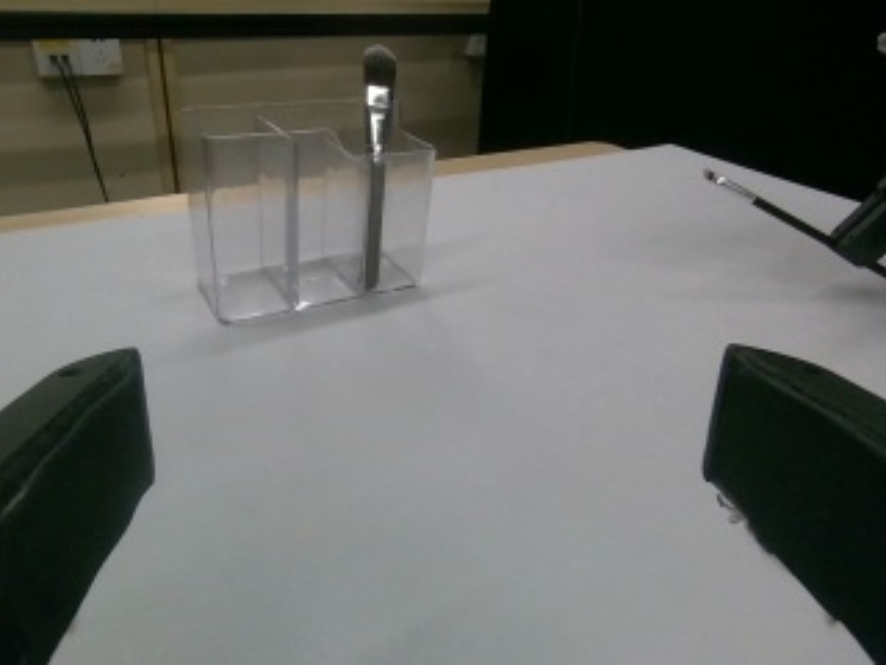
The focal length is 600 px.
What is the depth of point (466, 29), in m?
1.335
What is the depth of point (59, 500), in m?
0.067
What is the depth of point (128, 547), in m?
0.204
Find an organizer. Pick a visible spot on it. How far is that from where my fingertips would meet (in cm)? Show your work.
Where the fingertips would meet: pixel (420, 372), depth ≈ 11.4 cm
Organizer: pixel (272, 170), depth ≈ 29.0 cm
Forward = object depth − fingertip depth = 29.0 − 11.4 = 17.6 cm
Right of the fingertips ≈ -5.6 cm
Down from the fingertips ≈ -8.6 cm
Distance = √(forward² + right² + down²) = √(17.6² + (-5.6)² + (-8.6)²) = 20.4 cm
